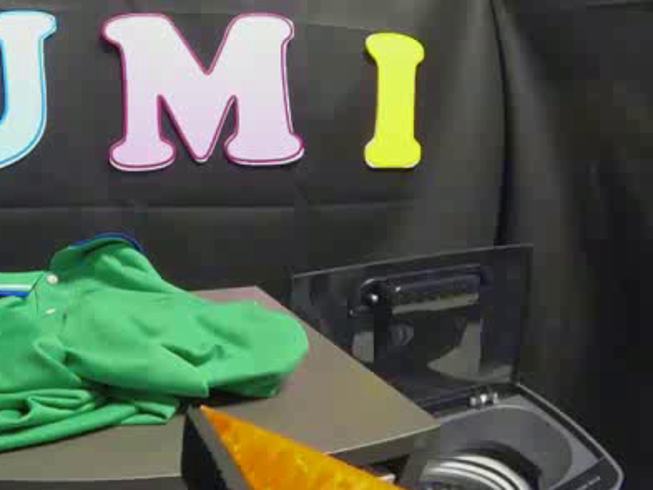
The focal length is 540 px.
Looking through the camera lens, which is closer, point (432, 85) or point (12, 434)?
point (12, 434)

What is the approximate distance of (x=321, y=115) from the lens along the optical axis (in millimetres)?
1020

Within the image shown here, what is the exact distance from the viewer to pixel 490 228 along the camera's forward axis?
4.145 feet

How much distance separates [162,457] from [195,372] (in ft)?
0.168

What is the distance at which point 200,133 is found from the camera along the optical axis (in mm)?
913

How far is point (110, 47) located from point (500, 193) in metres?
0.948

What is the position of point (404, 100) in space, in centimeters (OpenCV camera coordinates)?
(18.4, -32.5, 110.8)

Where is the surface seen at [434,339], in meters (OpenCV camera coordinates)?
(0.141, 0.127, 0.653)

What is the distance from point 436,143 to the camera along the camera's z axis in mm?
1158

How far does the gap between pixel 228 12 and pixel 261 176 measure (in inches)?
13.77

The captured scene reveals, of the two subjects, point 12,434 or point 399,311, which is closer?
point 12,434

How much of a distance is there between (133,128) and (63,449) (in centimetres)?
75.8

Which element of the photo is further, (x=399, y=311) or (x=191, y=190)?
(x=191, y=190)

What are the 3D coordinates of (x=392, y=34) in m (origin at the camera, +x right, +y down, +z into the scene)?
(0.180, -0.482, 1.083)

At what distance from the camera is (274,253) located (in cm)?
101.3

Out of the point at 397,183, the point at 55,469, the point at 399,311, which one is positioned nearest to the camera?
the point at 55,469

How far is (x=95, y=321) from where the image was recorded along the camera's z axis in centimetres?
25.1

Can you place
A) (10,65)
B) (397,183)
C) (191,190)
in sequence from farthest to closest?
(397,183)
(191,190)
(10,65)

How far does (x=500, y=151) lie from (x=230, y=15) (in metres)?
0.724

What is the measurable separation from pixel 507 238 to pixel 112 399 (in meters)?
1.169

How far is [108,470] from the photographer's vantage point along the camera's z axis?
204mm

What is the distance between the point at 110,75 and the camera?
0.821 metres

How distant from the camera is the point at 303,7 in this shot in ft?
3.211
